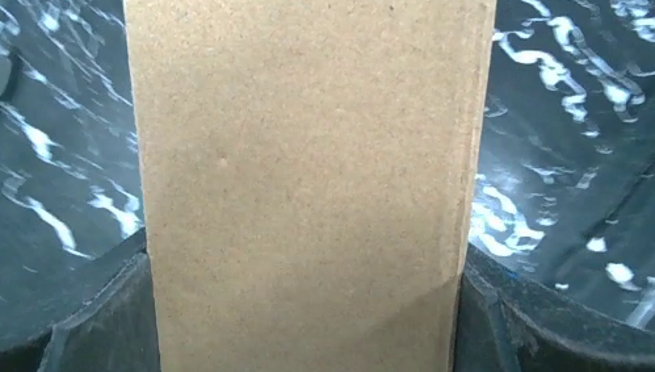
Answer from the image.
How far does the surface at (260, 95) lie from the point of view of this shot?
About 9 centimeters from the camera.
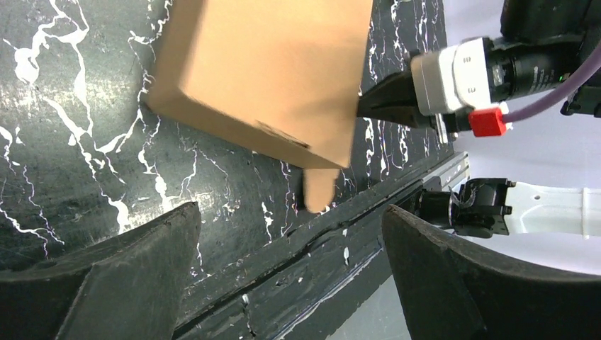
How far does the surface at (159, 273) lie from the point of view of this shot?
About 10 centimeters from the camera.
